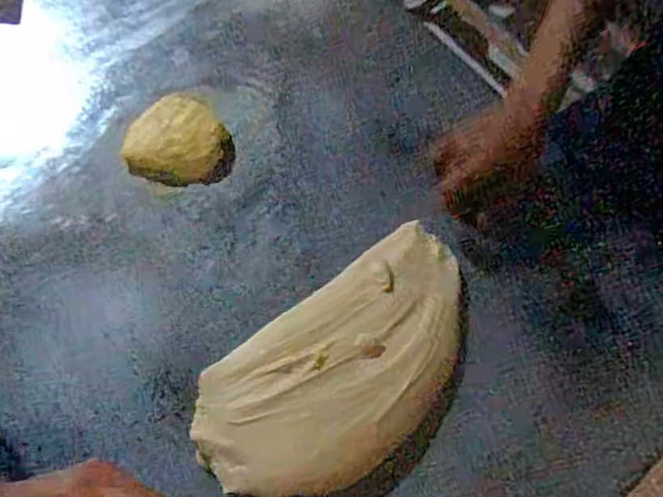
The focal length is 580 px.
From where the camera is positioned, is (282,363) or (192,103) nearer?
(282,363)

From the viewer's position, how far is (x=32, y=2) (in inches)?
27.99

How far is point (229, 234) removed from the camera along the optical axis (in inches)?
23.50

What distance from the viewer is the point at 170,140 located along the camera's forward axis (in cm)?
60.0

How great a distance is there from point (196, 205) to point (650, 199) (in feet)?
1.421

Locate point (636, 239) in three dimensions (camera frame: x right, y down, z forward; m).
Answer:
(0.280, -0.005, 0.584)

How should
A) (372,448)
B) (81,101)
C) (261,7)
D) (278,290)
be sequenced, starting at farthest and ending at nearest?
1. (261,7)
2. (81,101)
3. (278,290)
4. (372,448)

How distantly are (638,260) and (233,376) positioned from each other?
39.5 centimetres

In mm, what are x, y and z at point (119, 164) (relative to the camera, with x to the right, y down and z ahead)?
(-228, -89, 602)

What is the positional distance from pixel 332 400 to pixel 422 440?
9.2 cm

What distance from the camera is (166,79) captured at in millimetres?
653

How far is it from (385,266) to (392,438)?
6.60 inches

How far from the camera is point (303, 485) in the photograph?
0.485m

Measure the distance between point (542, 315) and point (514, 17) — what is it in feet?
0.992

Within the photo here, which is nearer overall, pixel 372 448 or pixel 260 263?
pixel 372 448

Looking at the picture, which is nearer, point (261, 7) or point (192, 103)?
point (192, 103)

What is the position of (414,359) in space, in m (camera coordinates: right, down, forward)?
(0.073, 0.103, 0.535)

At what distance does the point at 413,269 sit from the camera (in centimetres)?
59.1

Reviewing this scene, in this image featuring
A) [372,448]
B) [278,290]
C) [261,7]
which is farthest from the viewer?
[261,7]

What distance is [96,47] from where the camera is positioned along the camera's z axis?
2.225ft

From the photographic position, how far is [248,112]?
65.2cm

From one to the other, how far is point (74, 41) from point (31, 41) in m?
0.056

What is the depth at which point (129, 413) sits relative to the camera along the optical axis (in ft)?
1.621
